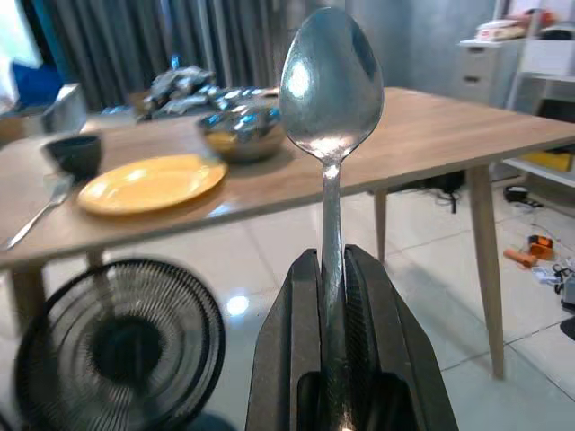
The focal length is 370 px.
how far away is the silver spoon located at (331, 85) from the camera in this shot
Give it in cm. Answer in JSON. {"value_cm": 13.3}
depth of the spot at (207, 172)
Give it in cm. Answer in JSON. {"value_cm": 53.5}
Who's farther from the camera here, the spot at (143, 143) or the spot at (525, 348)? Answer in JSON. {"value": "spot at (525, 348)"}
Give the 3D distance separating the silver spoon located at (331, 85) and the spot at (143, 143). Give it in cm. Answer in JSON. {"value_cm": 71.9}
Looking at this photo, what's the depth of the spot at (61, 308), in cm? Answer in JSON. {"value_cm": 52.0}
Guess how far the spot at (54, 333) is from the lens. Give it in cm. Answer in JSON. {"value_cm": 51.4}
